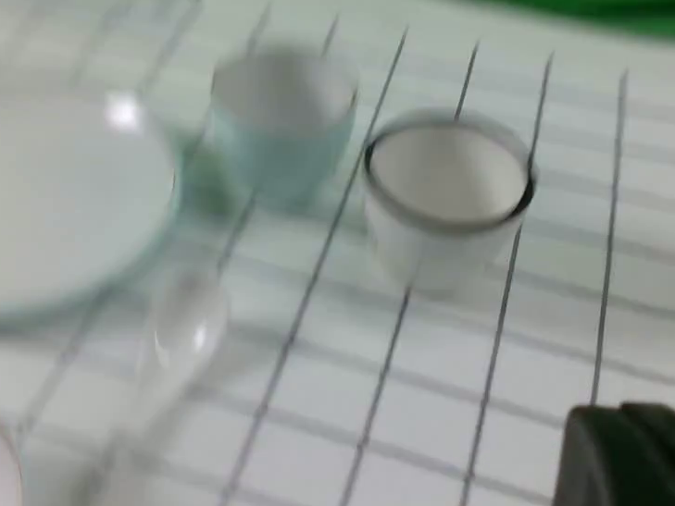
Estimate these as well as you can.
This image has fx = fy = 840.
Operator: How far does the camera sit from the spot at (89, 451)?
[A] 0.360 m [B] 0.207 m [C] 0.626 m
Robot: [A] 0.360 m
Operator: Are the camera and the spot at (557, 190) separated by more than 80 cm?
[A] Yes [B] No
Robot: [B] No
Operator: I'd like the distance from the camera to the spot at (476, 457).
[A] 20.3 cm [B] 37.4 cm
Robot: [B] 37.4 cm
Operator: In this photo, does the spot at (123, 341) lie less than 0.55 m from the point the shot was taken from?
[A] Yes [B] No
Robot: [A] Yes
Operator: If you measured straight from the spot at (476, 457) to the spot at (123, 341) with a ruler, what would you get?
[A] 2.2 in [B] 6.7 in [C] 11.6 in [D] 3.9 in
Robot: [B] 6.7 in
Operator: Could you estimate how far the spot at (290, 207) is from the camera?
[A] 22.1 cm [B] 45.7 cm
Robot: [B] 45.7 cm
